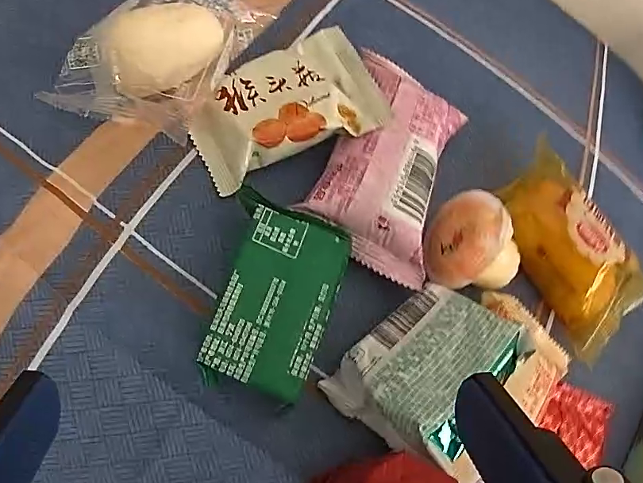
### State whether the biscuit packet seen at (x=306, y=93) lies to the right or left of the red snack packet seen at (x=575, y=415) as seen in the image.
Left.

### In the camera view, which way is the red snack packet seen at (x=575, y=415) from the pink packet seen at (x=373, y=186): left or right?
Right.

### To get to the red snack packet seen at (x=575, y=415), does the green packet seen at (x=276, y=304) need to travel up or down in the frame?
Down.

